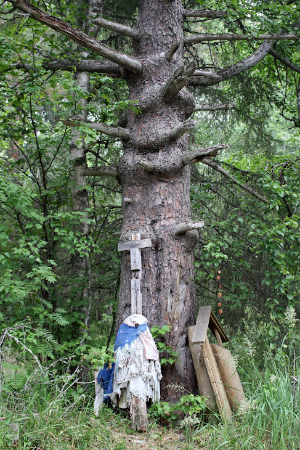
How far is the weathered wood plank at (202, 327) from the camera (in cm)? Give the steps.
Edge pixels: (206, 305), (197, 343)
Real size ≈ 38.8 cm
Apparent size = √((206 − 197)² + (343 − 305)²) = 39 px
Focal length ≈ 380 px
Depth = focal length × real size / apparent size = 380 × 38.8 / 39 = 378.1 cm
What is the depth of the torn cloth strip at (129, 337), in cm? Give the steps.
Edge pixels: (114, 350), (145, 323)
Real size ≈ 39.1 cm
Apparent size = √((145 − 114)² + (350 − 323)²) = 41 px
Depth = focal length × real size / apparent size = 380 × 39.1 / 41 = 362.4 cm
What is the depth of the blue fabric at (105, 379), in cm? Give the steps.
Edge pixels: (107, 363), (103, 402)
Real size ≈ 37.7 cm
Apparent size = √((107 − 103)² + (402 − 363)²) = 39 px
Depth = focal length × real size / apparent size = 380 × 37.7 / 39 = 367.3 cm
